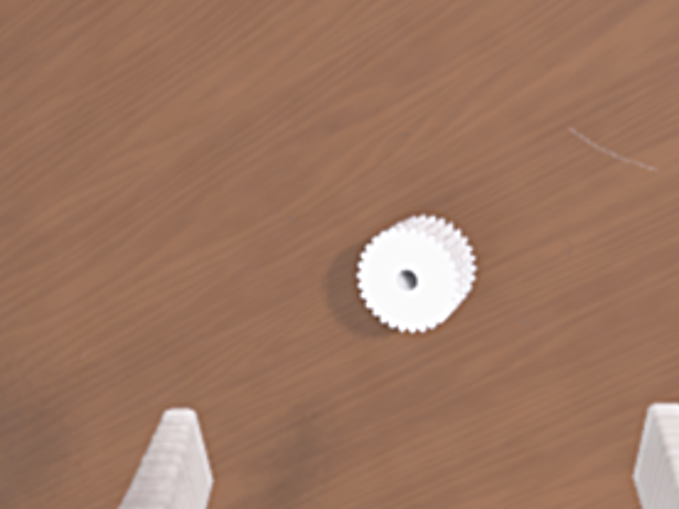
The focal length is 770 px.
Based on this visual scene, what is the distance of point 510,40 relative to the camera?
9.13 inches

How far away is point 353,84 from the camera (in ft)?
0.840

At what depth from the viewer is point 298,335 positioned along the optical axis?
0.941 feet

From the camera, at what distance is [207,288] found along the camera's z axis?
11.74 inches

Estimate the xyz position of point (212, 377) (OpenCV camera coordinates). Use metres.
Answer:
(-0.048, 0.046, 0.306)

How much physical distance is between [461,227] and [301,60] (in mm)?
79

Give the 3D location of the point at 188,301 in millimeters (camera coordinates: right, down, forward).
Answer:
(-57, 17, 303)

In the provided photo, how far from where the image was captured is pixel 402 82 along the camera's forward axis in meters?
0.249

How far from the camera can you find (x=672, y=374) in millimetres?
236

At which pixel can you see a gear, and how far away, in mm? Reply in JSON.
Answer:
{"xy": [434, 266], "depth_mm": 237}

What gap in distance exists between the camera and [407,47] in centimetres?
24.6

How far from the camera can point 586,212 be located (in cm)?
23.5
